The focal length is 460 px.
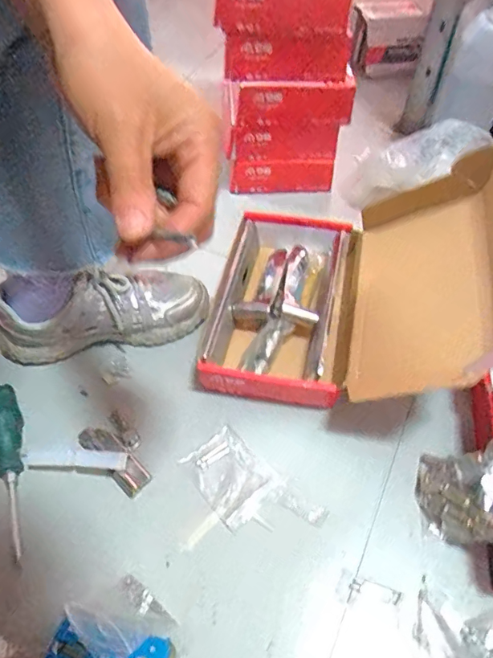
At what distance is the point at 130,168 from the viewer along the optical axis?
0.694ft

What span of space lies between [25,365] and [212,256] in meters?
0.281

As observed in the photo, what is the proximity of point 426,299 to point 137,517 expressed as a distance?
0.398 meters

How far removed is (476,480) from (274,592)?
21.9cm

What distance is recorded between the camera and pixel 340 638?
15.43 inches

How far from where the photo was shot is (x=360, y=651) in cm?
38.3

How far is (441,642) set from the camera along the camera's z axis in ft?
1.232

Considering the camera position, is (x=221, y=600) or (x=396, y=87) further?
(x=396, y=87)

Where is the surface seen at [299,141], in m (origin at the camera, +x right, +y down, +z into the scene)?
(0.077, -0.267, 0.688)

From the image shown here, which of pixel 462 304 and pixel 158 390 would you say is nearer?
pixel 462 304

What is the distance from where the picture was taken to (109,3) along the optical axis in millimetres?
224

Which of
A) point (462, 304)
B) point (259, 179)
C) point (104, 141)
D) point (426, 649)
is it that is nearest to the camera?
point (104, 141)

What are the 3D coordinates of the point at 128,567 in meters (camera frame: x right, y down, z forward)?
(-0.109, 0.223, 0.424)

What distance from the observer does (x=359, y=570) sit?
1.372 ft

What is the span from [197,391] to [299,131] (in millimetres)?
399

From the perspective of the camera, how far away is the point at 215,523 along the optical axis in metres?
0.451

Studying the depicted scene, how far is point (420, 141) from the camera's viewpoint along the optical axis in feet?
2.251

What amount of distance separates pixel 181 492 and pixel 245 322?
0.213m

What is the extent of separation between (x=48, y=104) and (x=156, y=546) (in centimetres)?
38.9

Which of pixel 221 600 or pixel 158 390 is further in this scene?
pixel 158 390

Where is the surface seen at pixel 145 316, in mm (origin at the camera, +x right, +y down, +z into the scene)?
(-116, -12, 550)

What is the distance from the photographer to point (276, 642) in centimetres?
39.3

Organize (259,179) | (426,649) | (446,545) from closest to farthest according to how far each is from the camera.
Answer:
1. (426,649)
2. (446,545)
3. (259,179)
